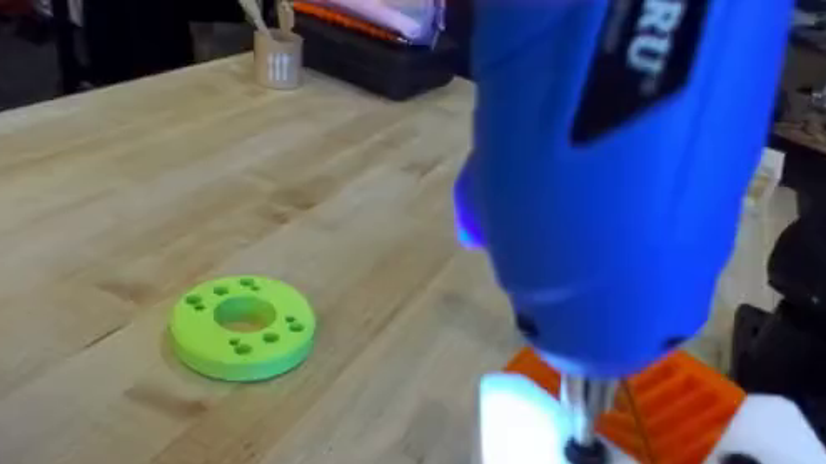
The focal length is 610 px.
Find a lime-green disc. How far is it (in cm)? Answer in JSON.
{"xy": [244, 322], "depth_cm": 40.5}
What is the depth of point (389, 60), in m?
0.79
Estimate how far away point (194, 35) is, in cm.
208.0
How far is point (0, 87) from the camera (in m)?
2.29
